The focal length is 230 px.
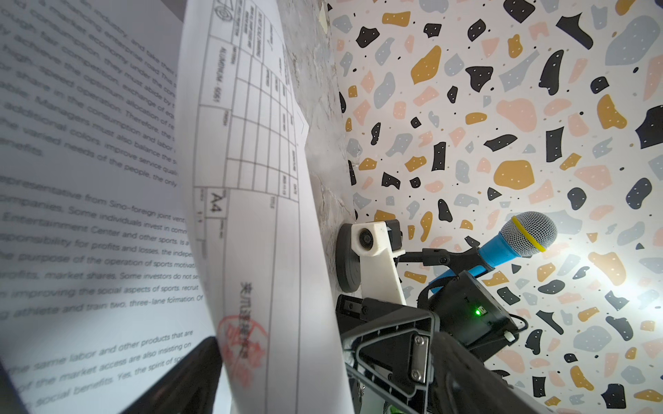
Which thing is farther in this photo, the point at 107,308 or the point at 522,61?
the point at 522,61

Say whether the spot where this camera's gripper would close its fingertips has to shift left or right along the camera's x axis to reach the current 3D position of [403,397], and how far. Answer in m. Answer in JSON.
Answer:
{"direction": "right", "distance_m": 0.055}

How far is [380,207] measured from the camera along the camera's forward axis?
21.09 inches

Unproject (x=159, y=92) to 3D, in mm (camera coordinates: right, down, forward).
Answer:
(-98, -69, 135)

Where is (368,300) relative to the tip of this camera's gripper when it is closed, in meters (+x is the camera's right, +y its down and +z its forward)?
(0.041, 0.024, 0.131)

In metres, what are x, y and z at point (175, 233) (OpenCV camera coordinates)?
(-0.091, 0.009, 0.139)

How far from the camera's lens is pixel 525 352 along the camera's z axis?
1.718ft

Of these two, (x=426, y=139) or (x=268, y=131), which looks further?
(x=426, y=139)

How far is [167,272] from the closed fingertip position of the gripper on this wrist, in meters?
0.102

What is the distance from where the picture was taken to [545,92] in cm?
39.3

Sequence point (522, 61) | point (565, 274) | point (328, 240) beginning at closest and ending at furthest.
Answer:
point (328, 240) → point (522, 61) → point (565, 274)

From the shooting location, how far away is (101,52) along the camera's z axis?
0.365 ft

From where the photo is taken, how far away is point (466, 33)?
39.9 centimetres

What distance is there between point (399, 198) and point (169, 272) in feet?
1.522

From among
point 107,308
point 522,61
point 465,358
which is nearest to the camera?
point 465,358

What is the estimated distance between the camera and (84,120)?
105mm

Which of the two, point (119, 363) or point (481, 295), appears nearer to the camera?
point (119, 363)

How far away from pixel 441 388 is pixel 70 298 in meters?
0.154

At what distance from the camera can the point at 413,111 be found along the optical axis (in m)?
0.460

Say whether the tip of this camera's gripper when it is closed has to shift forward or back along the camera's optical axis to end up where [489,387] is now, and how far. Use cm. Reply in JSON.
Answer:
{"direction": "back", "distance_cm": 3.0}

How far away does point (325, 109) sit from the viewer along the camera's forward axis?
36.3 cm

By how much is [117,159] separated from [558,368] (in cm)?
80.2

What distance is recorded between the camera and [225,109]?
78mm

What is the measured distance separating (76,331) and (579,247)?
686 mm

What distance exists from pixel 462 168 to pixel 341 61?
0.320 meters

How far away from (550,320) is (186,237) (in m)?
0.689

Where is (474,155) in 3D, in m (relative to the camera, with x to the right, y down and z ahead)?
(0.287, -0.114, 0.451)
